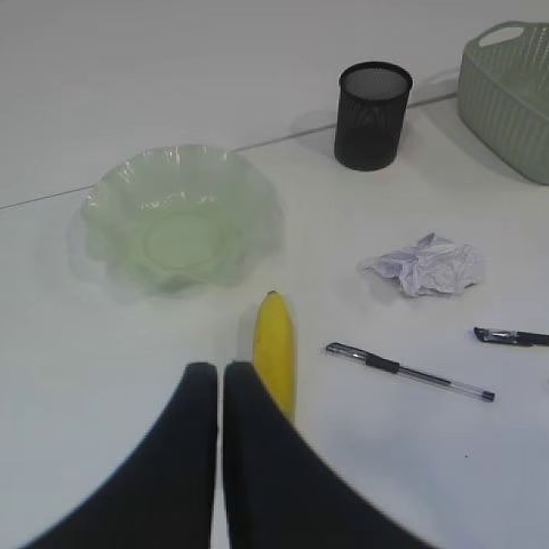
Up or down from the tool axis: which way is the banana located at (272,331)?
You'd move down.

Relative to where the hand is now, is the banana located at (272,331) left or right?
It's right for the banana located at (272,331).

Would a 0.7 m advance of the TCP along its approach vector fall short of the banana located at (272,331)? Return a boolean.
False

